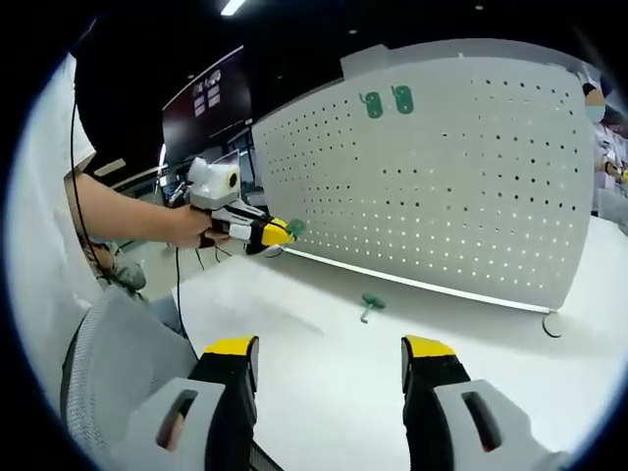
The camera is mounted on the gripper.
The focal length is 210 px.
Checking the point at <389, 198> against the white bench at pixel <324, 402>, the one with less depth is the white bench at pixel <324, 402>.
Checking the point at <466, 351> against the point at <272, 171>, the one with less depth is the point at <466, 351>.
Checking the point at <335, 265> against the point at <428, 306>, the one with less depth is the point at <428, 306>.
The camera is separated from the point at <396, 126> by 26.2 centimetres.
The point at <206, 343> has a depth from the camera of 28.9 centimetres.
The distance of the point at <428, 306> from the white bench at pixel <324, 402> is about 21.7 centimetres.
